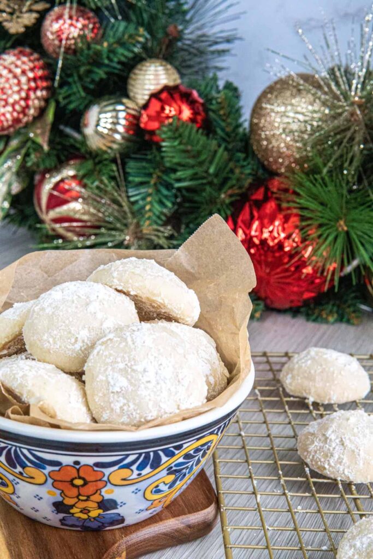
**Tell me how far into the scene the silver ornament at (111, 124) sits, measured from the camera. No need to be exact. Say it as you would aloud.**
sixty-seven centimetres

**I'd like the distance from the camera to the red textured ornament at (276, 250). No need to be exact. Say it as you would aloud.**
sixty-three centimetres

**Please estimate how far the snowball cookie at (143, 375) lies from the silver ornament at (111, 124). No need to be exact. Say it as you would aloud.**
twenty-nine centimetres

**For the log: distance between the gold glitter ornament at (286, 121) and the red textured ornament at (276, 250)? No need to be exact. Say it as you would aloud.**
nine centimetres

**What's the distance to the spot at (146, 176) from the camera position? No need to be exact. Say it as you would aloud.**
sixty-eight centimetres

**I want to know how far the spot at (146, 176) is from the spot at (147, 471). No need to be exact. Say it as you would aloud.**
thirty centimetres

